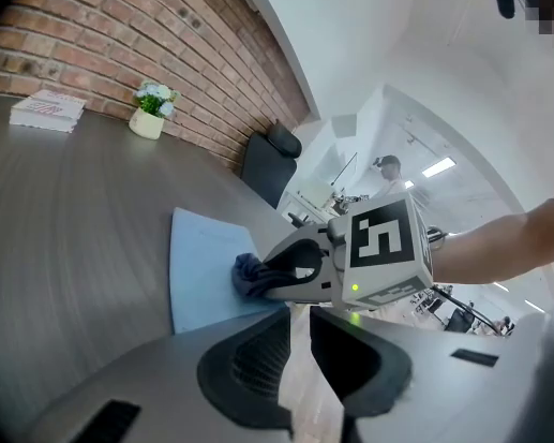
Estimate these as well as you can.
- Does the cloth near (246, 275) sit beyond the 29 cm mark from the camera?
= No
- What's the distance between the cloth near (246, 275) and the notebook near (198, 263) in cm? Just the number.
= 6.7
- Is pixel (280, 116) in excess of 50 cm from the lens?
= Yes
